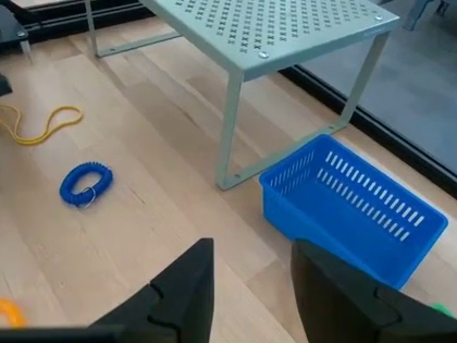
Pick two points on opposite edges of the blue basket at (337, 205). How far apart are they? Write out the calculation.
True size: about 15.4 cm
Endpoints: (277, 164), (419, 263)
Size in the image = sqrt((419 - 277)^2 + (263 - 164)^2) = 173 px
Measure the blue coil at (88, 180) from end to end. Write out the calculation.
True size: about 5.6 cm
Endpoints: (67, 202), (103, 165)
Size in the image = sqrt((103 - 67)^2 + (202 - 165)^2) = 52 px
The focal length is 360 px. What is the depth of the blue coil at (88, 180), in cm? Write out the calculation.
Depth = focal length * true size / size in the image = 360 * 5.6 / 52 = 38.8 cm
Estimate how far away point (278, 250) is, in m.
0.357
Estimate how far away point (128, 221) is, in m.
0.357
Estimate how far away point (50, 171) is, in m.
0.384
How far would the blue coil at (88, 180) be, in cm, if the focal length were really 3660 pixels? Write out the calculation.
Depth = focal length * true size / size in the image = 3660 * 5.6 / 52 = 394.2 cm
